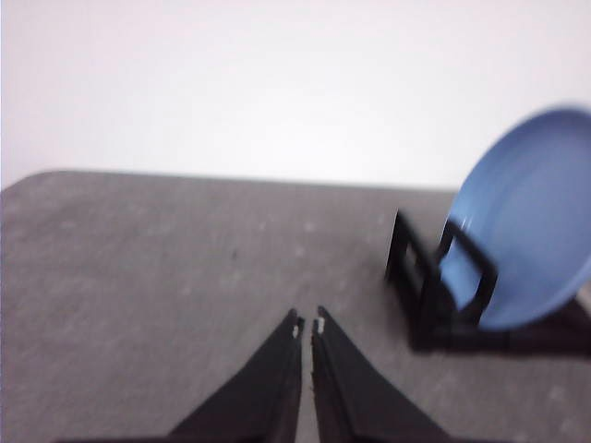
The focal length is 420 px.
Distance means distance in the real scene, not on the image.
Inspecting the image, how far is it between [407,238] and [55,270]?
0.351 meters

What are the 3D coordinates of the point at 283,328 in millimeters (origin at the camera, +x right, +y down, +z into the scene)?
(-6, 29, 112)

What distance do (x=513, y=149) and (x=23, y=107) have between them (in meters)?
0.708

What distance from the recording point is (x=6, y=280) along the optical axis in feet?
1.320

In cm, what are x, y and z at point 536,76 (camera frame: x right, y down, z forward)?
(37.6, -23.7, 69.0)

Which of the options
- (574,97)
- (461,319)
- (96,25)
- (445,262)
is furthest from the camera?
(574,97)

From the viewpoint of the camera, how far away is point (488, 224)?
430 millimetres

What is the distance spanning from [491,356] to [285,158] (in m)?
0.478

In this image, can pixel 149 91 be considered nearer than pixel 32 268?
No

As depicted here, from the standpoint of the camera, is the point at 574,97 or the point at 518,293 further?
the point at 574,97

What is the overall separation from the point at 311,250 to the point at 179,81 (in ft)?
1.213

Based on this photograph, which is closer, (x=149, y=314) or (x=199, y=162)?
(x=149, y=314)

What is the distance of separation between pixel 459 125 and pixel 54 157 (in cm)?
68.3

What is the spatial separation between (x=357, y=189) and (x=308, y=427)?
0.491 m

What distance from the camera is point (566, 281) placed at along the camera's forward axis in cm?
29.2

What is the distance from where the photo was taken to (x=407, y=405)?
7.8 centimetres

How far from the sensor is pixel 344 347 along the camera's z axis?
0.331 feet

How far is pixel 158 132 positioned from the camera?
0.698 meters

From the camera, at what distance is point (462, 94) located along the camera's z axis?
69.8 centimetres

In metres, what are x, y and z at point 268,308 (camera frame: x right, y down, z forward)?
(-0.036, 0.081, 0.388)

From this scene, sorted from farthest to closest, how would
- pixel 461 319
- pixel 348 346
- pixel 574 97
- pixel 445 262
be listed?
pixel 574 97 > pixel 445 262 > pixel 461 319 > pixel 348 346

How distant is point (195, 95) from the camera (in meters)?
0.677

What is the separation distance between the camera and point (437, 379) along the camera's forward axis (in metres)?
0.322
